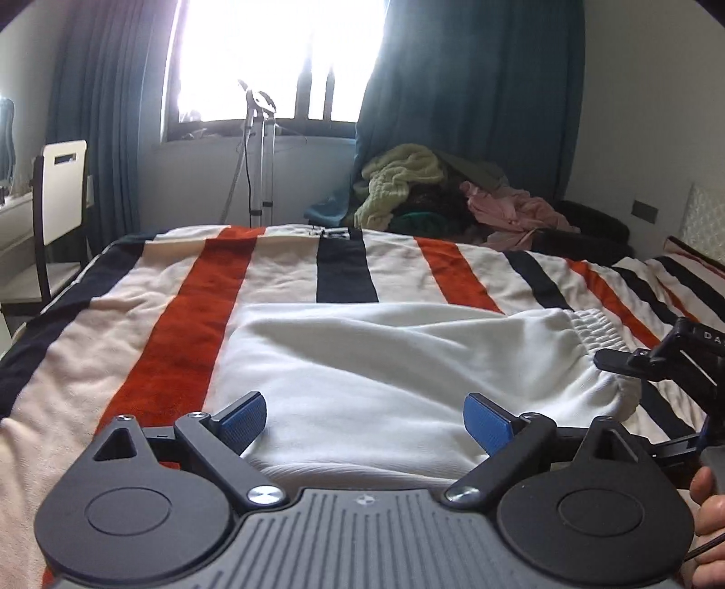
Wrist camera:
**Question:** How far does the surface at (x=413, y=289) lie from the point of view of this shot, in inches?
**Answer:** Around 21.6 in.

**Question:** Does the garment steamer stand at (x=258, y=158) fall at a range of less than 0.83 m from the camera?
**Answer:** nope

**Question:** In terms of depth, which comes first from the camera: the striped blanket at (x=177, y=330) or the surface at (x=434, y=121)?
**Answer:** The striped blanket at (x=177, y=330) is the nearer one.

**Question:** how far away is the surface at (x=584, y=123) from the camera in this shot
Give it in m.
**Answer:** Depth: 1.591 m.

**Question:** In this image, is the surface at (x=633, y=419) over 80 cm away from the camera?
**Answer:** nope

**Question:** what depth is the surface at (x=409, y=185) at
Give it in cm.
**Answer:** Its depth is about 138.1 cm.

